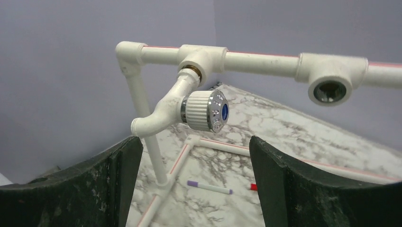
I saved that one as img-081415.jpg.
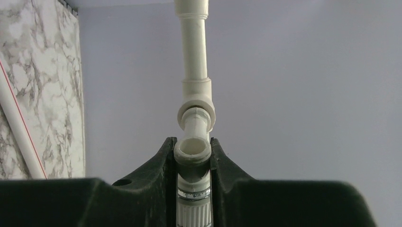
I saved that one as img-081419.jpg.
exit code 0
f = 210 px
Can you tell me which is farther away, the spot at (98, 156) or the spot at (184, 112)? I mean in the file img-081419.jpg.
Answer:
the spot at (98, 156)
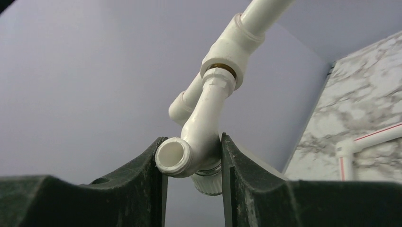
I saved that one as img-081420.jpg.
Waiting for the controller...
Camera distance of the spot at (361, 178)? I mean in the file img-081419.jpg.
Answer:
71.8 centimeters
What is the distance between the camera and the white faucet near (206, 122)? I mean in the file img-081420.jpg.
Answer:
13.3 centimeters
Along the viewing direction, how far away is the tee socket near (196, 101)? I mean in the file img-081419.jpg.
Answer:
19.9 centimeters
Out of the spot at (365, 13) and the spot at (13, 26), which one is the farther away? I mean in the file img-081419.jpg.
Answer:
the spot at (365, 13)
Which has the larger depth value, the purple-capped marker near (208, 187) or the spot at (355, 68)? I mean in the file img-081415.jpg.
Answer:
the purple-capped marker near (208, 187)
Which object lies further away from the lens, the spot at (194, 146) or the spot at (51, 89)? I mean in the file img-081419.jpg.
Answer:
the spot at (51, 89)
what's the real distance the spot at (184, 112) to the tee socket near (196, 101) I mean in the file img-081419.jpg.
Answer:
1.6 centimeters
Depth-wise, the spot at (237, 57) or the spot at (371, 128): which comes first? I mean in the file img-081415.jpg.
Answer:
the spot at (237, 57)
